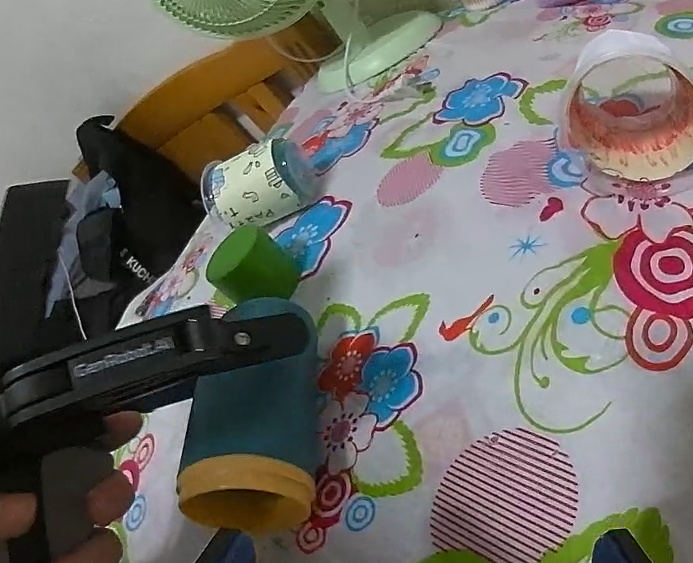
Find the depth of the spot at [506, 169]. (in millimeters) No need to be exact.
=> ~284 mm
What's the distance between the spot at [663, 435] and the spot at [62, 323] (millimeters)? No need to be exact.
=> ~1295 mm
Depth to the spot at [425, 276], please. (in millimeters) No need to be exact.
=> ~264 mm
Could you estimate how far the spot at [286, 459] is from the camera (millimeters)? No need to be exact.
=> ~193 mm
